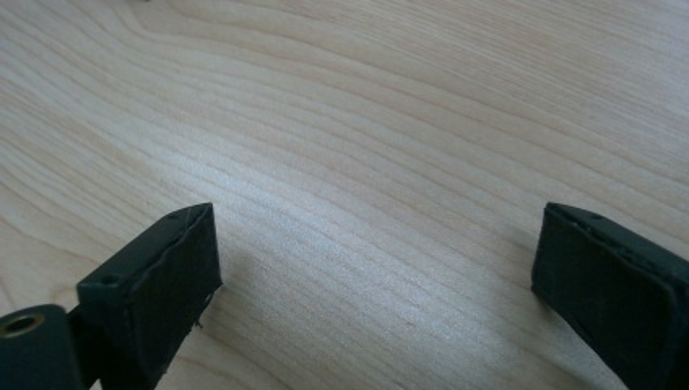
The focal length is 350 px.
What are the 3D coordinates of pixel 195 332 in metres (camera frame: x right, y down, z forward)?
(-0.041, 0.038, 0.096)

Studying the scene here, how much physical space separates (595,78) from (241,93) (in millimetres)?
127

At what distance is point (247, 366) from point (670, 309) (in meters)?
0.09

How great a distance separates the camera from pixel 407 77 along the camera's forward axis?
0.13m

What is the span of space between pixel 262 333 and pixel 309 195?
42 millimetres

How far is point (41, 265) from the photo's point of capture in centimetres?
10.6

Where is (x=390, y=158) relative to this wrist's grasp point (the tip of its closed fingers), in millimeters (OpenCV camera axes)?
(6, -18, 3)

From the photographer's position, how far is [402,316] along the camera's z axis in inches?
3.76

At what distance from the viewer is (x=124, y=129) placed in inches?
4.94

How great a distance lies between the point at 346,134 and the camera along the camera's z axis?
120 millimetres

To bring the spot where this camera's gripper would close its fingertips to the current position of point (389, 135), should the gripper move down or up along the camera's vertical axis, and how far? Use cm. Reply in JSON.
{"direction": "up", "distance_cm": 2.6}

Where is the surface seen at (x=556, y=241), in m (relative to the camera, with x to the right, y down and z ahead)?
(0.046, 0.010, 0.077)

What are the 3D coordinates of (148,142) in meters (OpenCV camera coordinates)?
(-0.068, -0.018, 0.122)

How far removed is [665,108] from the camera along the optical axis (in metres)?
0.12

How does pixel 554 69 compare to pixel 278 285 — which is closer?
pixel 278 285

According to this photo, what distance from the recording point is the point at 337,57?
5.28 inches

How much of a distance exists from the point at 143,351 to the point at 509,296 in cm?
8.7

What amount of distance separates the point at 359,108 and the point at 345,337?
7.5 centimetres

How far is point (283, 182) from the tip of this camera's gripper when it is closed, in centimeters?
3.0

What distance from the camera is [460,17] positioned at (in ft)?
0.46

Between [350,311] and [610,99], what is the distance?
0.371 ft

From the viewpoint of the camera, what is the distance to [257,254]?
0.342 ft

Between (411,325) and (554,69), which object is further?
(554,69)

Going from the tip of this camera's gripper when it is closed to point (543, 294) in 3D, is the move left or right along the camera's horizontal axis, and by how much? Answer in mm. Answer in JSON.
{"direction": "right", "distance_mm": 44}

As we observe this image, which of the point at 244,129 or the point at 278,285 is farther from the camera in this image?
the point at 244,129
